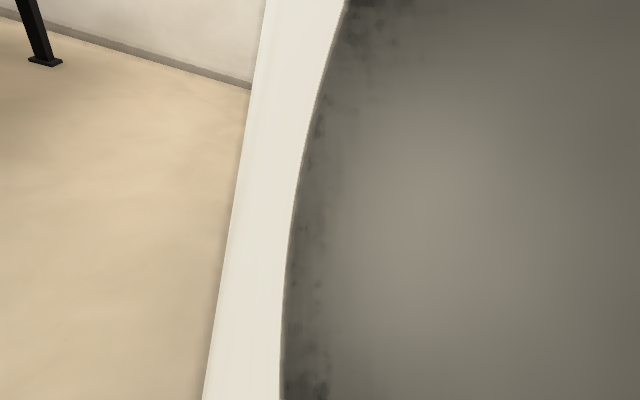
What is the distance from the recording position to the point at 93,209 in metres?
0.855

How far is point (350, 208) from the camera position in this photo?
120 mm

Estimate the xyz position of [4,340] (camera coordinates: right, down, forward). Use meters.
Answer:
(-0.725, 0.323, 0.561)

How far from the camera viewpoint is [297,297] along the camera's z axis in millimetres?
177

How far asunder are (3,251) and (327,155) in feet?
3.416

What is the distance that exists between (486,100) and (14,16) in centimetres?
275.7

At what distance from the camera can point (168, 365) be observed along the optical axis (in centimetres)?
62.7

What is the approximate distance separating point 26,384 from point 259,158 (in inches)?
34.40

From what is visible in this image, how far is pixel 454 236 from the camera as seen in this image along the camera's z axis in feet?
0.206

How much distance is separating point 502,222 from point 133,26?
7.973ft

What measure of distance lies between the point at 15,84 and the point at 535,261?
1.950 m

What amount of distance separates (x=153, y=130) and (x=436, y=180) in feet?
5.052

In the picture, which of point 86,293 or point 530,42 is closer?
point 530,42

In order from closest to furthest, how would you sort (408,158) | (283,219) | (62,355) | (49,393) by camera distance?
(283,219) → (408,158) → (49,393) → (62,355)

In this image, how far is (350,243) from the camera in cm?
11.5

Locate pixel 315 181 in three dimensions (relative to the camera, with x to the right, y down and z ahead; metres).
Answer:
(-0.003, -0.014, 0.179)

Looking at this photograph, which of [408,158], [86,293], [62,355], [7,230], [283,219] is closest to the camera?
[283,219]

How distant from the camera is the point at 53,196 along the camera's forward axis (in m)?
0.840

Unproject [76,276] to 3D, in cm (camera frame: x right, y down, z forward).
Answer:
(-69.5, 21.8, 69.7)

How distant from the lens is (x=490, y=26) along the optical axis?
63 millimetres

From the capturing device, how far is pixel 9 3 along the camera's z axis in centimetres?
153.0

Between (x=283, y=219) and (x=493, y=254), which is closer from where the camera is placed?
(x=283, y=219)

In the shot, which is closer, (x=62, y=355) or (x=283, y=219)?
(x=283, y=219)
